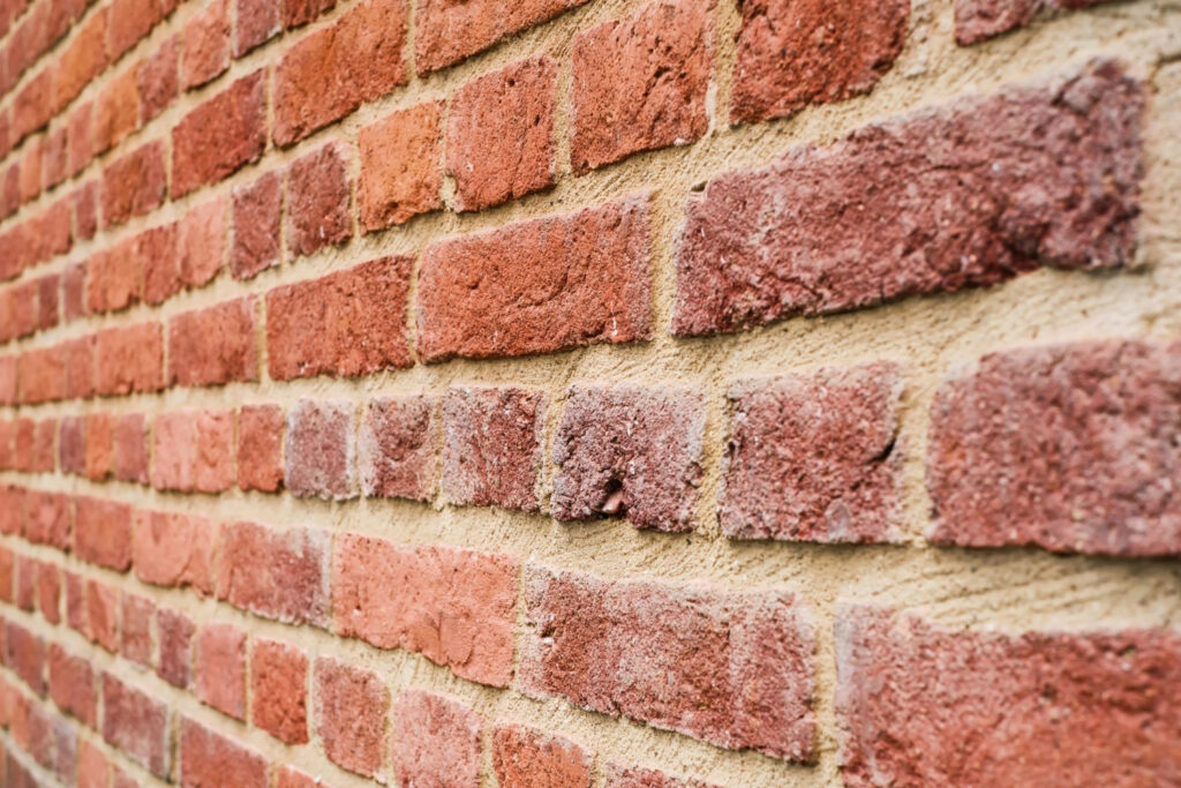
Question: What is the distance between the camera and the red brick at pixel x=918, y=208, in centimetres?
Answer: 50.8 centimetres

